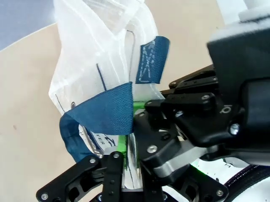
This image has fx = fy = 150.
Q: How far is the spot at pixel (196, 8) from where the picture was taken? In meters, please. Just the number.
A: 0.442
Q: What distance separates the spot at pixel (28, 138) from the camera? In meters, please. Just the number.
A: 0.312
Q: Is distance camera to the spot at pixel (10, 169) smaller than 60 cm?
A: Yes.
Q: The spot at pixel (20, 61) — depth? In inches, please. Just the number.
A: 11.0
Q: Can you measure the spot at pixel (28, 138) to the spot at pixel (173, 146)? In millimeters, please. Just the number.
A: 374
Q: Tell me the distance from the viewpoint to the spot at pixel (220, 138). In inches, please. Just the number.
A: 2.7
